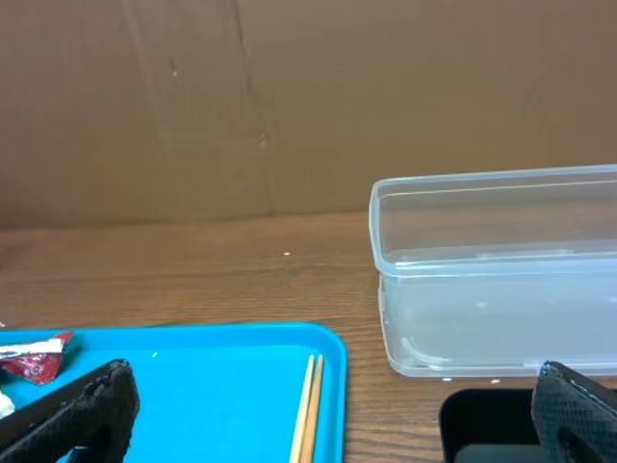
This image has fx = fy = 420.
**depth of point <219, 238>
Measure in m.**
approx. 0.615 m

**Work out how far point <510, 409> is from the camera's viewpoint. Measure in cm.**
approx. 25.3 cm

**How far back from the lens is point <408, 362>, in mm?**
approx. 342 mm

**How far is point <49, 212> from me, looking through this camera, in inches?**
approx. 28.2 in

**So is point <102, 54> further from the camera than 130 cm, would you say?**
nope

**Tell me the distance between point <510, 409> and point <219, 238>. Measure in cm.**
approx. 45.5 cm

